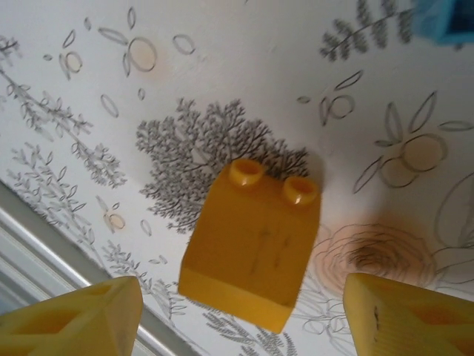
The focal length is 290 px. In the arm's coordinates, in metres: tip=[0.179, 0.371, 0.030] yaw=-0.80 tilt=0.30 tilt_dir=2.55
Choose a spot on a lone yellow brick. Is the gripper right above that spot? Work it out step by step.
Lone yellow brick: pixel (252, 245)
Going straight down, the gripper lands at: (242, 288)
Gap right in the image ~ 0.005 m
Gap up in the image ~ 0.023 m
Image right, in the arm's axes = (cos(yaw), sin(yaw)) = (cos(-0.80), sin(-0.80)) = (0.697, -0.717)
Image up, in the arm's axes = (-sin(yaw), cos(yaw)) = (0.717, 0.697)
Move = gap right * image right + gap up * image up = 0.005 * (0.697, -0.717) + 0.023 * (0.717, 0.697) = (0.020, 0.012) m
New position = tip + move = (0.179, 0.371) + (0.020, 0.012) = (0.199, 0.383) m
Length of the move = sqrt(0.020**2 + 0.012**2) = 0.023 m
Lined up (within 0.02 m)? 0.023 >= 0.02, so no
